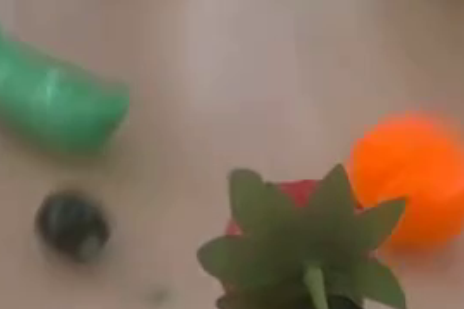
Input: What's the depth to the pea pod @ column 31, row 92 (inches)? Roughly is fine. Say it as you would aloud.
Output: Eight inches.
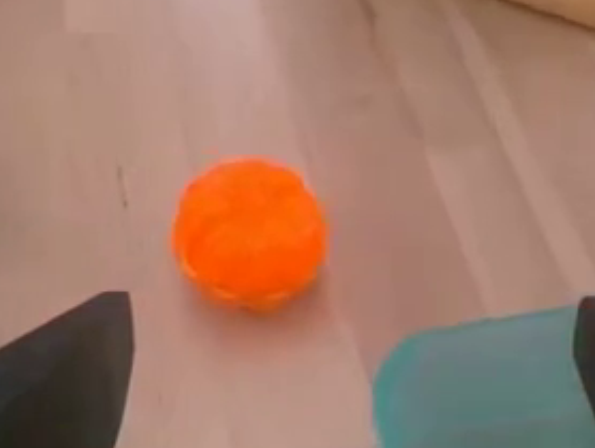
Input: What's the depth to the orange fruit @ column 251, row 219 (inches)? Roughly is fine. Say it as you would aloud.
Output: Nine inches.
